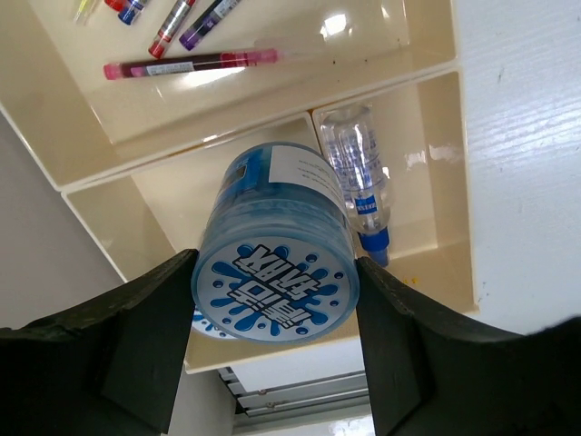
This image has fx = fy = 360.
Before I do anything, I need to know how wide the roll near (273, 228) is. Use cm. 5.4
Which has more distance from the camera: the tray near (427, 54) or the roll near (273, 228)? tray
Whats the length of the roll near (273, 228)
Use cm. 9.1
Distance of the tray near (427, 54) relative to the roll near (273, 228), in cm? 14.1
